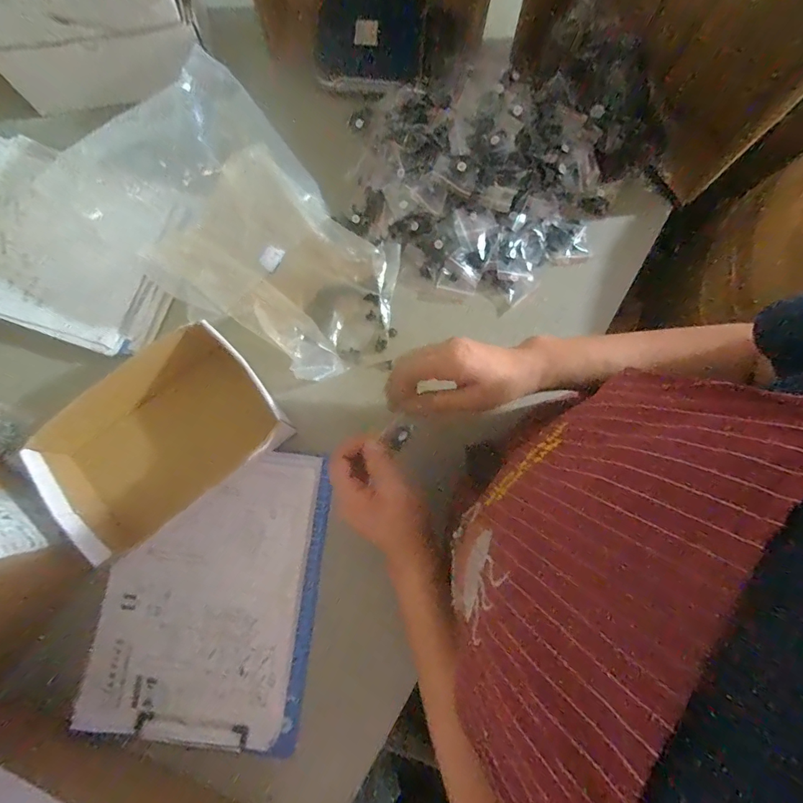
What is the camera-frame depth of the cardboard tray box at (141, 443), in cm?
45.1
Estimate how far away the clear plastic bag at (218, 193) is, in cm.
46.5
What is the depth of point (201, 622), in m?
0.444
